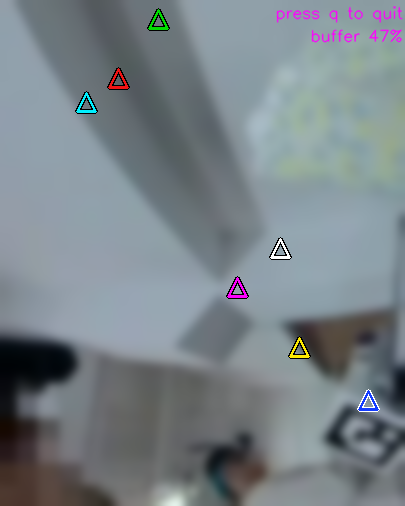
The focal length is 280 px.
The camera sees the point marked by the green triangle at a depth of 36 cm.
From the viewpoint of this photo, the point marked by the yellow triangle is 186 cm away.
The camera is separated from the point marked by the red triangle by 45 cm.
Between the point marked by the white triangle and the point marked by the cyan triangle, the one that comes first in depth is the point marked by the cyan triangle.
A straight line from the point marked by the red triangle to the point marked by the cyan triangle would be 11 cm long.
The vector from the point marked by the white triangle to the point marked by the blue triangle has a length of 69 cm.
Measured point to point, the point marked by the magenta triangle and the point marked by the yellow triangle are 126 cm apart.
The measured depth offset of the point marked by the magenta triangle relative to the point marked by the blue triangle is 68 cm.
